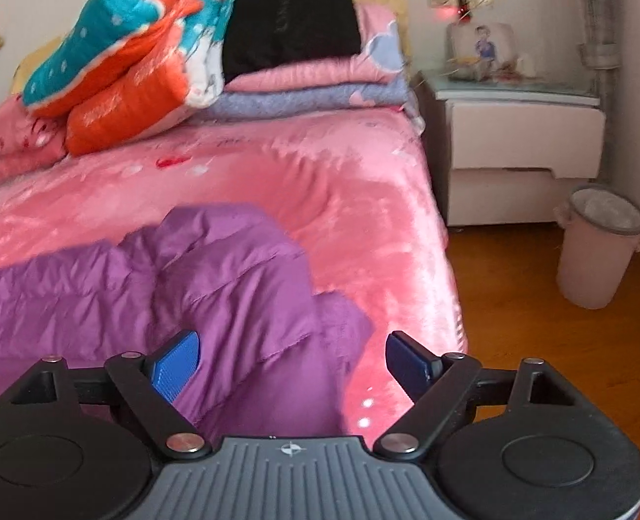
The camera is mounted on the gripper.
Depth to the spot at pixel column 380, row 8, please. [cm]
Depth: 85.1 cm.
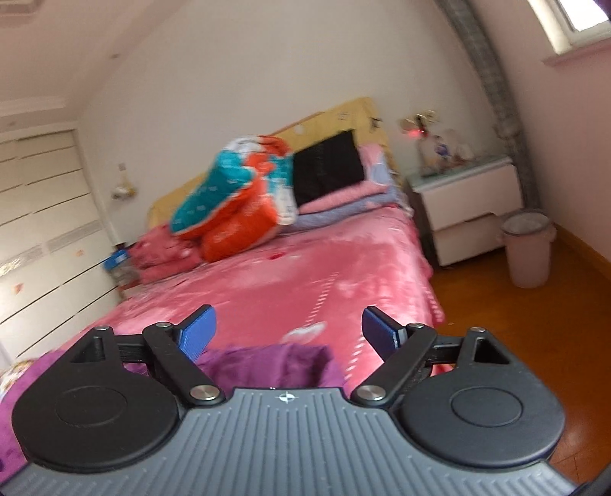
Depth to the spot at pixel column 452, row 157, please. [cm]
Depth: 130.7 cm.
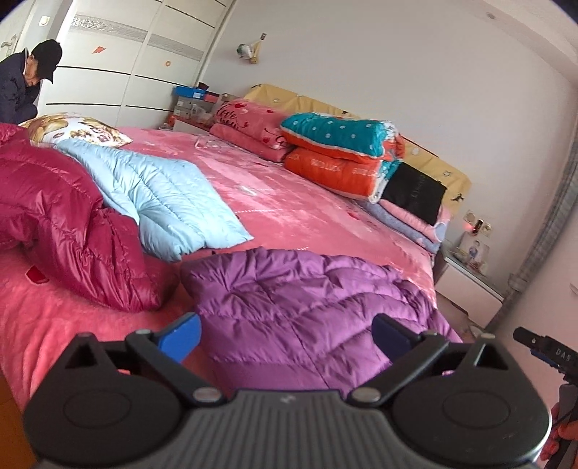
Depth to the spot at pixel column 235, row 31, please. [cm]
Depth: 196.7 cm.
